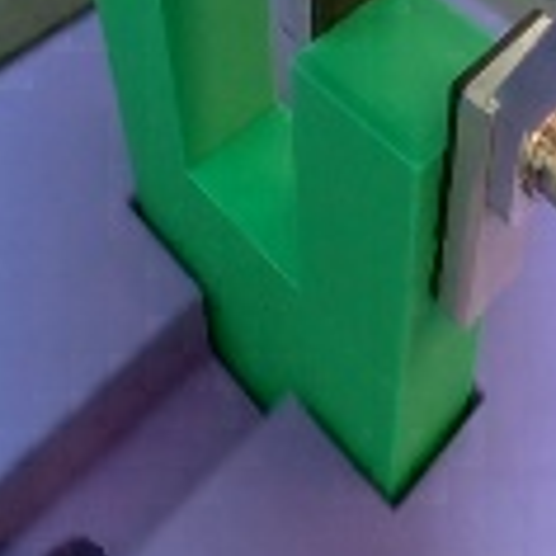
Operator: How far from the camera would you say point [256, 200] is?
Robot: Maybe 18.0 cm.
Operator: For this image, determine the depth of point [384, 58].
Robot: 12.8 cm, roughly.
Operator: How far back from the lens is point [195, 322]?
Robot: 20.2 cm from the camera.
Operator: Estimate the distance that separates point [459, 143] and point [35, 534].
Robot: Best guess: 13.2 cm.
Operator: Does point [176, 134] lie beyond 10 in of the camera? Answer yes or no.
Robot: no
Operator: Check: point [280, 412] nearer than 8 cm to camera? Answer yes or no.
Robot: no
